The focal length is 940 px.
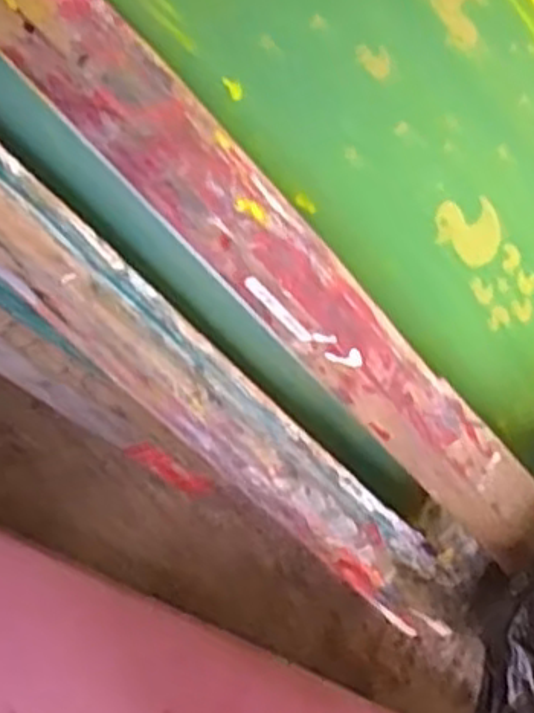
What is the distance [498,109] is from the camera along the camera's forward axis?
53.7cm

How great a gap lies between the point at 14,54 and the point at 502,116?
0.284 meters

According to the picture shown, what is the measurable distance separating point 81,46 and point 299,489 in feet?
0.731

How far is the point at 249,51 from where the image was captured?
44.9 centimetres

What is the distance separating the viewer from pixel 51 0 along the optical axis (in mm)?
367

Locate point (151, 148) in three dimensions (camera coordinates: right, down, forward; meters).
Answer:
(-0.046, -0.086, 0.391)

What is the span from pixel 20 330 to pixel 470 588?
273 mm

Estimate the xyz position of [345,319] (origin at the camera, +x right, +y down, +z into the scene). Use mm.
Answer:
(36, -17, 427)

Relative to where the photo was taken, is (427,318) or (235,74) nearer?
(235,74)

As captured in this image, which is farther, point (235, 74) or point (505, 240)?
point (505, 240)

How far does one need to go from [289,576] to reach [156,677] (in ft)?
0.295

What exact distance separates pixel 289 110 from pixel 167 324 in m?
0.124

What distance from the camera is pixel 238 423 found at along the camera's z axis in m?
0.453

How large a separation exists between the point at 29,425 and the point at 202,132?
0.998 feet

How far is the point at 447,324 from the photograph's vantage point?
514mm

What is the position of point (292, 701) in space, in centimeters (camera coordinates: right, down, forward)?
(1.6, 17.8, 51.0)

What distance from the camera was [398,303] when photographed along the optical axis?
1.663 feet

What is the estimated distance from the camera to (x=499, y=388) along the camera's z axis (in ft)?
1.730

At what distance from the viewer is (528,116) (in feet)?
1.807

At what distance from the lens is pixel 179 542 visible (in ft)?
1.957
